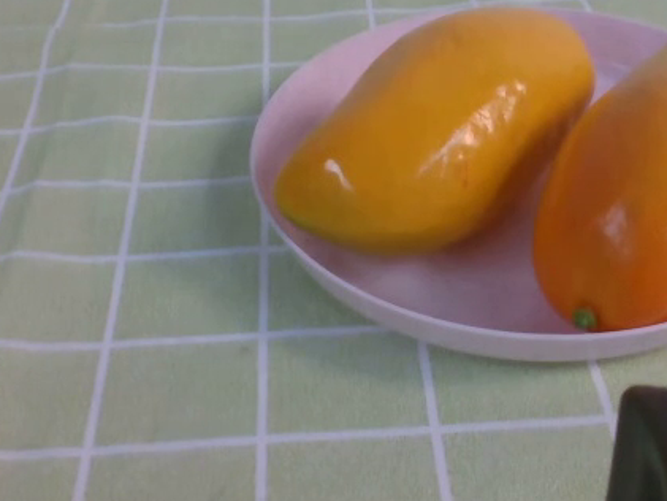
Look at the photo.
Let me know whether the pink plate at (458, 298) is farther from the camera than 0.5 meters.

no

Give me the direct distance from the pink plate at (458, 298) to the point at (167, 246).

0.098 meters

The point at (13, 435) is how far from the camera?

0.262 meters

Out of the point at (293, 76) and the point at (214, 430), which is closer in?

the point at (214, 430)

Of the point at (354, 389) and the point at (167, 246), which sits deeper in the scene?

the point at (167, 246)

